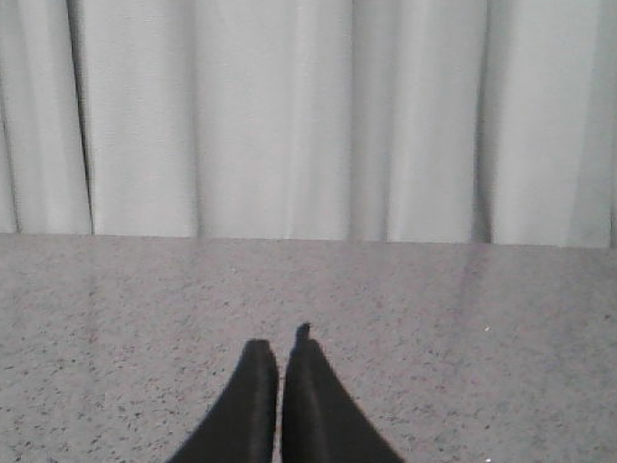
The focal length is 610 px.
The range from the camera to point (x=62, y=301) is 47 centimeters.
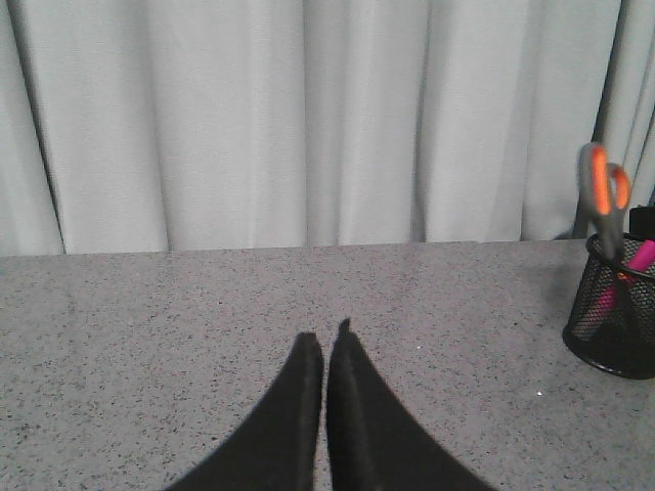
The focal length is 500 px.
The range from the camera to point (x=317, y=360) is 10 centimeters.
